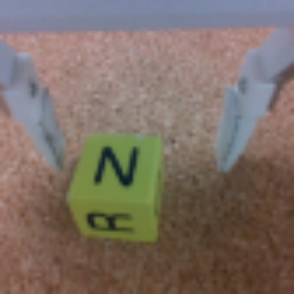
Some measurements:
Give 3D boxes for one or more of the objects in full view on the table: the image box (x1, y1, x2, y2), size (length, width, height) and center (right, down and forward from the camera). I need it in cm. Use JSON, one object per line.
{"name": "yellow-green letter cube", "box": [66, 133, 164, 242], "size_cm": [3.5, 3.4, 3.5], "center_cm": [-1.1, 1.9, 16.4]}

